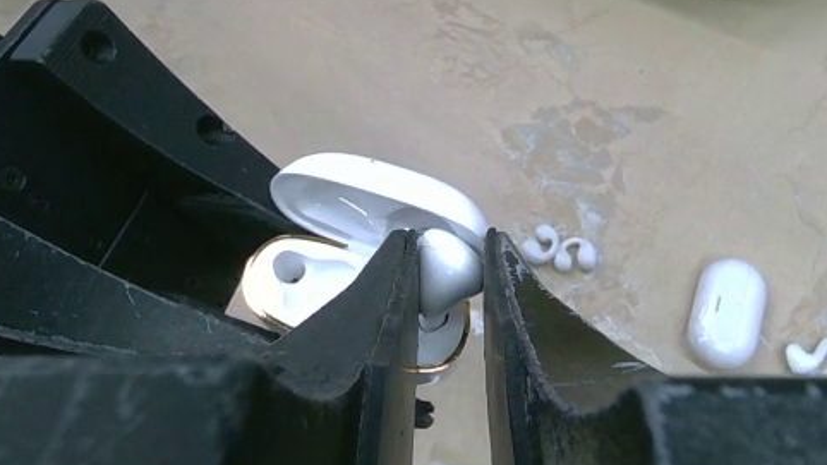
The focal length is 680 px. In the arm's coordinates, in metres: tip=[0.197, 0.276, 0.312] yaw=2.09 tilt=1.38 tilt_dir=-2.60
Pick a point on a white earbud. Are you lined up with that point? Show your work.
White earbud: pixel (541, 247)
Where the gripper would land if lowered straight down: (451, 245)
Error right in the picture ~ 0.019 m
Error up in the picture ~ 0.109 m
Picture right, in the arm's axes = (cos(yaw), sin(yaw)) = (cos(2.09), sin(2.09)) = (-0.496, 0.868)
Picture up, in the arm's axes = (-sin(yaw), cos(yaw)) = (-0.868, -0.496)
Move = error right * picture right + error up * picture up = 0.019 * (-0.496, 0.868) + 0.109 * (-0.868, -0.496) = (-0.104, -0.038) m
New position = tip + move = (0.197, 0.276) + (-0.104, -0.038) = (0.093, 0.238) m
Length of the move = sqrt((-0.104)**2 + (-0.038)**2) = 0.111 m
Lined up (within 0.02 m)? 0.111 >= 0.02, so no
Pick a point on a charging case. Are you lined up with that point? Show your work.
Charging case: pixel (350, 198)
Where the gripper would land if lowered straight down: (451, 245)
Error right in the picture ~ -0.021 m
Error up in the picture ~ 0.009 m
Picture right, in the arm's axes = (cos(yaw), sin(yaw)) = (cos(2.09), sin(2.09)) = (-0.496, 0.868)
Picture up, in the arm's axes = (-sin(yaw), cos(yaw)) = (-0.868, -0.496)
Move = error right * picture right + error up * picture up = -0.021 * (-0.496, 0.868) + 0.009 * (-0.868, -0.496) = (0.003, -0.023) m
New position = tip + move = (0.197, 0.276) + (0.003, -0.023) = (0.200, 0.253) m
Length of the move = sqrt(0.003**2 + (-0.023)**2) = 0.023 m
Lined up (within 0.02 m)? 0.023 >= 0.02, so no
